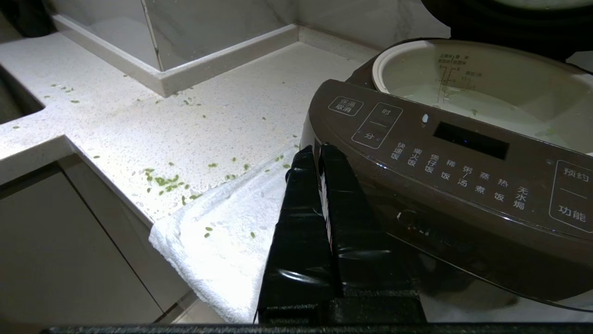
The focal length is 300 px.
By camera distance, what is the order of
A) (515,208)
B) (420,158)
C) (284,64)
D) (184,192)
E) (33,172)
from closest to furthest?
1. (515,208)
2. (420,158)
3. (184,192)
4. (33,172)
5. (284,64)

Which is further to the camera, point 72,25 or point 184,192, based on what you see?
point 72,25

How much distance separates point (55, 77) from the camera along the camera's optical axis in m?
0.606

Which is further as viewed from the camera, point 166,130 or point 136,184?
point 166,130

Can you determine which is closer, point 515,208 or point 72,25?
point 515,208

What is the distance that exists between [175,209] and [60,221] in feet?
1.132

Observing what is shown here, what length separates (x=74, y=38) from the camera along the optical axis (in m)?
0.717

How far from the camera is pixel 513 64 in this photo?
36.8 centimetres

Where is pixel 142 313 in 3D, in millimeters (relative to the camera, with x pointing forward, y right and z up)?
(892, -473, -437)

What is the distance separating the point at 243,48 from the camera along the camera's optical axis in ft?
2.213

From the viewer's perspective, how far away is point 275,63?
70.2 centimetres

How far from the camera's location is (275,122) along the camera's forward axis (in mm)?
530

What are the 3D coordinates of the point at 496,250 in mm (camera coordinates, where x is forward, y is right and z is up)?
(154, 102, -43)

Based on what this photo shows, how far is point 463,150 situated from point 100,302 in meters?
0.887

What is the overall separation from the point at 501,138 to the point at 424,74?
239 millimetres

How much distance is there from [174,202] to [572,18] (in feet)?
1.684

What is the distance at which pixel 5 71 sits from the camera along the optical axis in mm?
640

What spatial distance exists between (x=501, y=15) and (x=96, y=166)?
57.9cm

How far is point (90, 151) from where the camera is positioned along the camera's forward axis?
1.494 feet

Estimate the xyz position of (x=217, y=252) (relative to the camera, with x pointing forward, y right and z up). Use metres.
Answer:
(0.334, -0.093, -0.094)

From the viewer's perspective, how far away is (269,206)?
383mm

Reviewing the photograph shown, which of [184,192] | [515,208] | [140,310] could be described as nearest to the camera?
[515,208]

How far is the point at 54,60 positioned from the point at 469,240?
2.793 feet
